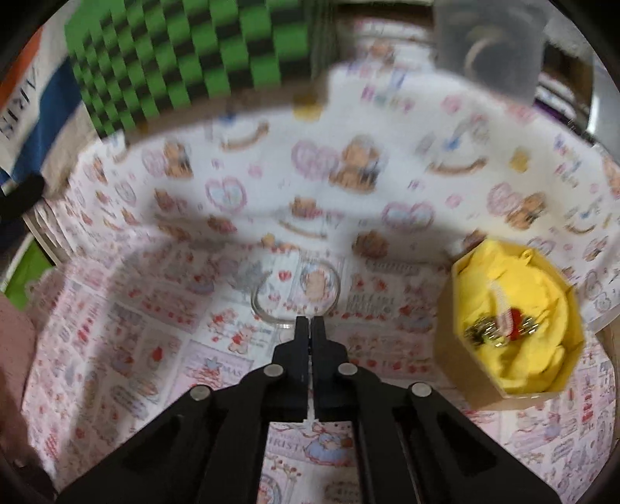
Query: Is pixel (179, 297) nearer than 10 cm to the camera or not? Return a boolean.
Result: False
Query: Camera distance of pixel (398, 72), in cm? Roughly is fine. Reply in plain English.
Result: Along the camera's viewing axis, pixel (398, 72) is 9 cm out.
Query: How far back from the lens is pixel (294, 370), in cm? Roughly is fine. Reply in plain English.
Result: In this image, the depth of pixel (294, 370) is roughly 8 cm.
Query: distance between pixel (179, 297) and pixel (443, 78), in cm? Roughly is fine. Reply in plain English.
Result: Measured in 3D, the distance from pixel (179, 297) to pixel (443, 78) is 24 cm.
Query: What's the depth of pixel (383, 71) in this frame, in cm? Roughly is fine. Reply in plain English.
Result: The range from the camera to pixel (383, 71) is 9 cm.
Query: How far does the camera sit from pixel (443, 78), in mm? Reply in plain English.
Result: Looking through the camera, pixel (443, 78) is about 82 mm away.
